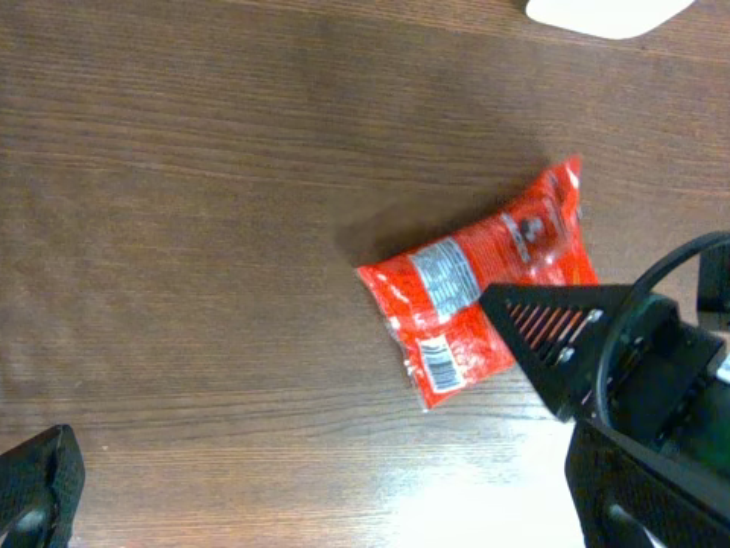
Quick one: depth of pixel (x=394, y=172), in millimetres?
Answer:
about 330 millimetres
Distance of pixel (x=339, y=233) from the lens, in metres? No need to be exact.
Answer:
about 0.33 metres
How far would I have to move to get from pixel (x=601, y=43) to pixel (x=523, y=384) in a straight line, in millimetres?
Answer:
about 249 millimetres
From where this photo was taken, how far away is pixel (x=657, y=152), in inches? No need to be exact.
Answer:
about 15 inches
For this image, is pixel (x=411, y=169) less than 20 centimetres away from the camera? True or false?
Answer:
false
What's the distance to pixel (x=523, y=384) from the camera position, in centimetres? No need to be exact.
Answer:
about 37 centimetres
